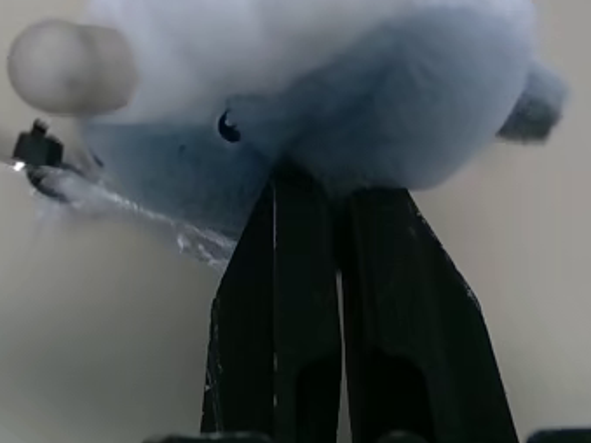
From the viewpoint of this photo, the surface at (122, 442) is 5.7 inches away.
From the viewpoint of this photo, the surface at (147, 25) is 4.7 inches away.
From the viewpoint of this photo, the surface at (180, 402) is 5.9 inches away.
